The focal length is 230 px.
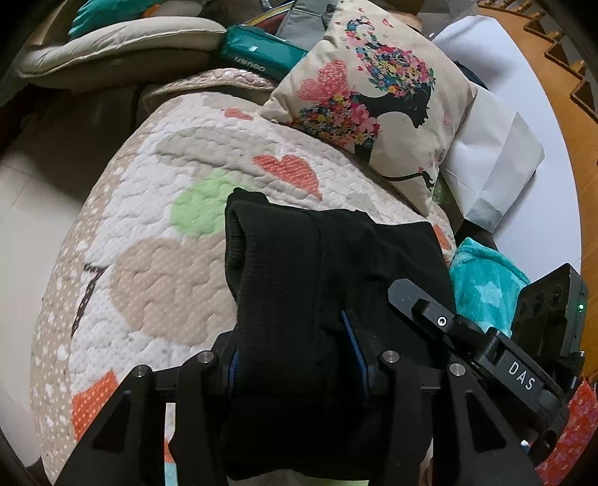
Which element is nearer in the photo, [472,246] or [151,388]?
[151,388]

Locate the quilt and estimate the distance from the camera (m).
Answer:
(149, 232), 0.159 m

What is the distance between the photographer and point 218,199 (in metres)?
0.21

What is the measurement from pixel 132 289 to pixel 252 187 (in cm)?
15.7

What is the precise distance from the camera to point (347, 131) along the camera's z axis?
0.32 metres

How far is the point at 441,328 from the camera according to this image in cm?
10.1

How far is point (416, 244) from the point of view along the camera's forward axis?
166 mm

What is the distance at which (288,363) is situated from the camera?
8.2cm

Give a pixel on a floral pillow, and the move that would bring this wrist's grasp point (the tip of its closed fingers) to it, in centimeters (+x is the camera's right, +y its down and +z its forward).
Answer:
(378,108), offset (12.5, -26.0, 16.5)

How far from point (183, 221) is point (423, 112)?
1.325 feet

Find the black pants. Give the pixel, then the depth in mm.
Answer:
[321,283], 102 mm

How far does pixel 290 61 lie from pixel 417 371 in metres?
0.47

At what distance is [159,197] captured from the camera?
17.7 centimetres

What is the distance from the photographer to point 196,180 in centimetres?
20.5

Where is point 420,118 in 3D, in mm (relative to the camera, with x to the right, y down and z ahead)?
(212, -231, 309)

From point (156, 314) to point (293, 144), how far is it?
28.0 cm

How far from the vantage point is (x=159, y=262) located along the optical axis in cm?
15.3

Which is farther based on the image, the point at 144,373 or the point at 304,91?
the point at 304,91

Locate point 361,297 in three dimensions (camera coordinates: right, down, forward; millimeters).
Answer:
(33, 24, 115)

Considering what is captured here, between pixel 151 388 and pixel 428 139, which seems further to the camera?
pixel 428 139
